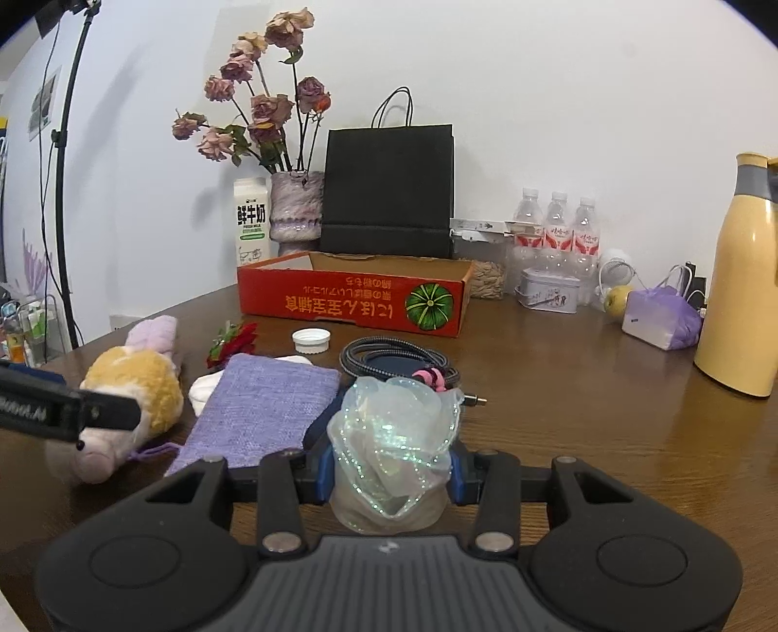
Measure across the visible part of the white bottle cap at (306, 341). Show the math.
Actual size ≈ 3.7 cm
Endpoints: (293, 341), (328, 341)
Apparent size = 328 − 293 = 35 px
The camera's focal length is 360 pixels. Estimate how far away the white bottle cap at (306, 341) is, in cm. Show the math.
Distance = focal length × actual size ÷ apparent size = 360 × 3.7 ÷ 35 = 38.1 cm
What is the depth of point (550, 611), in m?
0.04
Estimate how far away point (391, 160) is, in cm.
60.4
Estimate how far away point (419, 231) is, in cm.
63.3
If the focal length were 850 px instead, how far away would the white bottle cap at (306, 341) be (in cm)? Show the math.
Distance = focal length × actual size ÷ apparent size = 850 × 3.7 ÷ 35 = 89.9 cm
